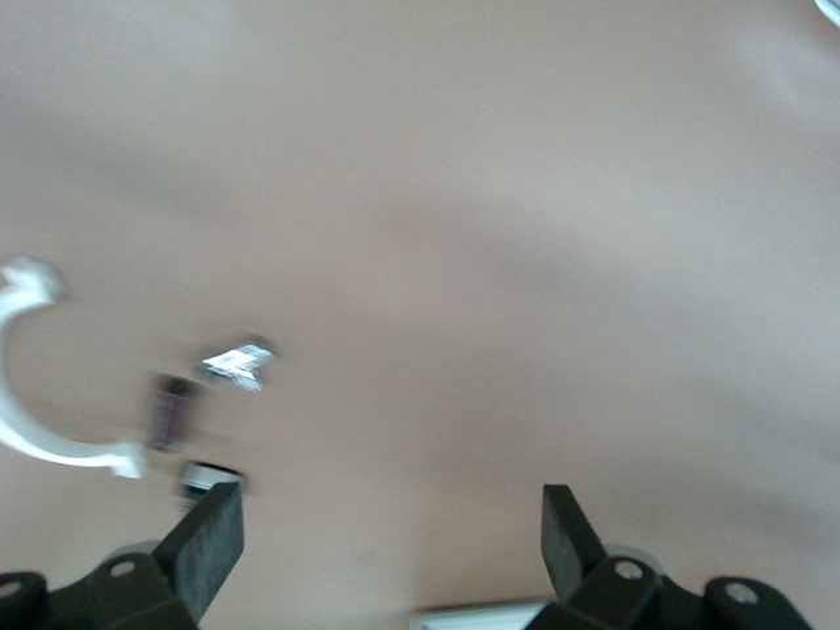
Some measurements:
How far is the spot at <40, 440> displaced sideways from the gripper fingers?
left: 32.5 cm
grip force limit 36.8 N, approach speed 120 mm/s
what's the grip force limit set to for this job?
36.8 N
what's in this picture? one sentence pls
A blurry wrist-camera view of a beige surface with a curved white piece, a shiny silvery item and a few other small objects on the left, and black gripper fingers along the bottom edge.
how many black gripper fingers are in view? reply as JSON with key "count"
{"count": 2}
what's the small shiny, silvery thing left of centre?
looks like a crumpled foil or plastic wrapper, too blurry to be sure
How far to go forward till I'm level with the spot at <40, 440>?
27.0 cm
